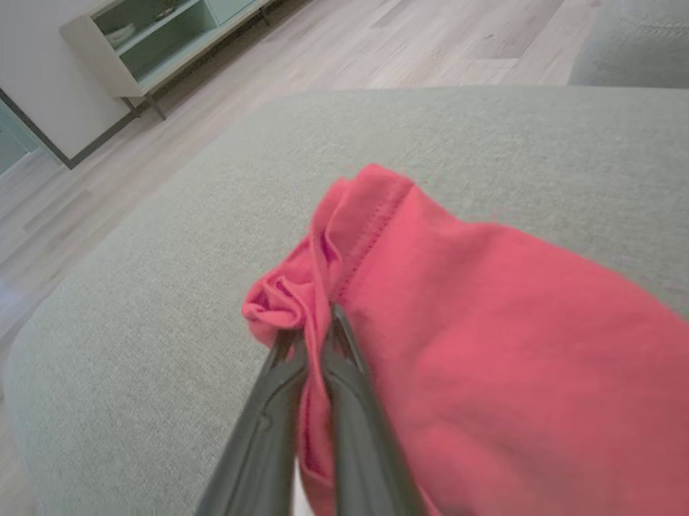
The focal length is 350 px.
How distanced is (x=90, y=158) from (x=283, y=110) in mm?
2132

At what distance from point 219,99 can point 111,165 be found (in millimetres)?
662

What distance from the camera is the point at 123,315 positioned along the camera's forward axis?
0.284 meters

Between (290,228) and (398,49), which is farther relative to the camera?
(398,49)

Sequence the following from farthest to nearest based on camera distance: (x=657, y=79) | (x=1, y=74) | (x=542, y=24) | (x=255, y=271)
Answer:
(x=1, y=74)
(x=542, y=24)
(x=657, y=79)
(x=255, y=271)

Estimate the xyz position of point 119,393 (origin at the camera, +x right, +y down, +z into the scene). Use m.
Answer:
(-0.161, 0.096, 0.230)

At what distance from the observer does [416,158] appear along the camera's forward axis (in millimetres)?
275

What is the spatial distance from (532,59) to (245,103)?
44.91 inches

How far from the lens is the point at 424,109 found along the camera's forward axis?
1.084 ft

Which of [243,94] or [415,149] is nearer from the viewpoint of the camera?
[415,149]

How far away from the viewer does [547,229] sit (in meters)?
0.190

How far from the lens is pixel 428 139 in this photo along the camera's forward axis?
0.288 meters

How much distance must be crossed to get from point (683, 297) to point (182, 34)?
2396 millimetres

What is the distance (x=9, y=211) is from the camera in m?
1.930

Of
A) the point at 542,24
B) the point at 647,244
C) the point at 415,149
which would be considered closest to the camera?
the point at 647,244

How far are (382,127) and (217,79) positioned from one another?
82.11 inches

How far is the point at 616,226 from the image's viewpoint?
0.180 metres

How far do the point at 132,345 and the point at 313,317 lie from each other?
0.230 m

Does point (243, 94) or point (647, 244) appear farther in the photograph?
point (243, 94)

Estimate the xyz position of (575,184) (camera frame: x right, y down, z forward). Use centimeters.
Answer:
(12.6, -4.0, 20.6)

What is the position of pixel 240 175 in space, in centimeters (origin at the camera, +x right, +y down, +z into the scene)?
(-10.9, -8.6, 37.1)

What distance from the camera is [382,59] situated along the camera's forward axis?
1403 mm

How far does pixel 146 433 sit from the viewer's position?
20.1cm
